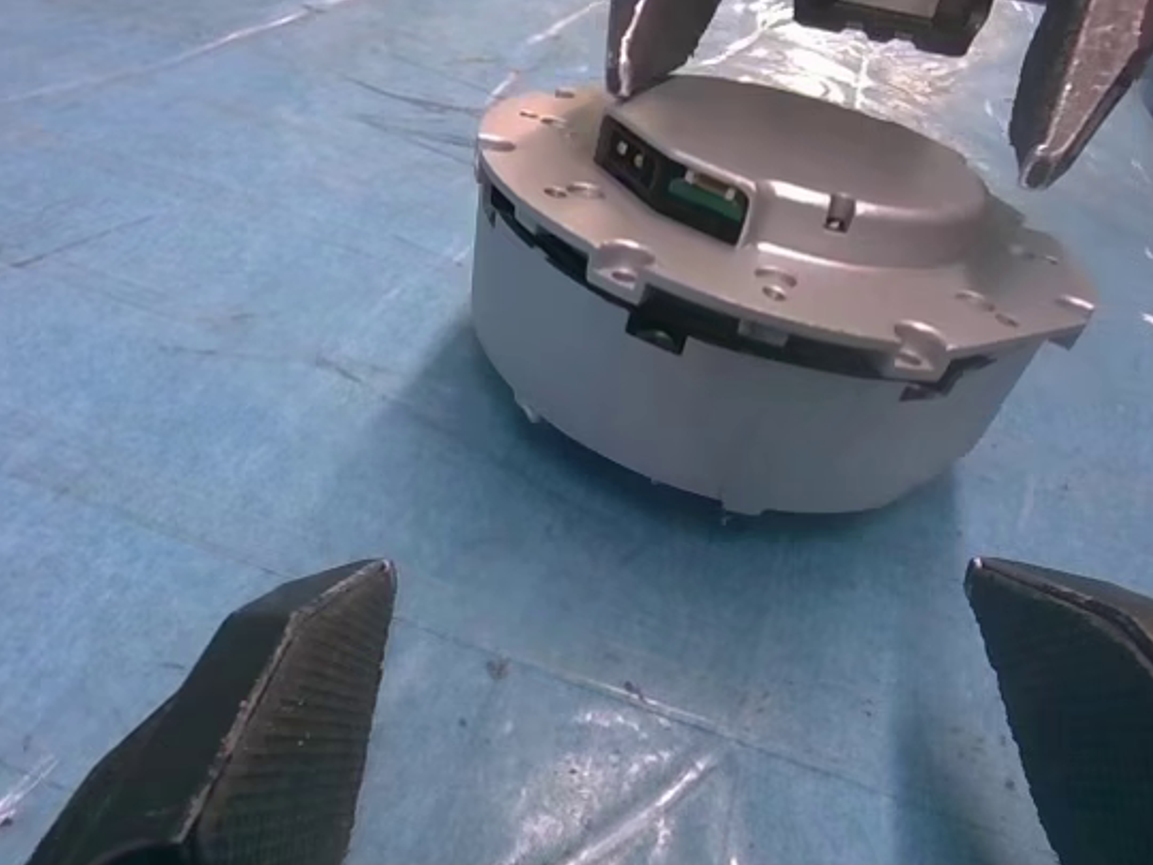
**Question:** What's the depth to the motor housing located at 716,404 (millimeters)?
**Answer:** 107 mm

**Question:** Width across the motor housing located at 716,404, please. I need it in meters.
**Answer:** 0.079 m

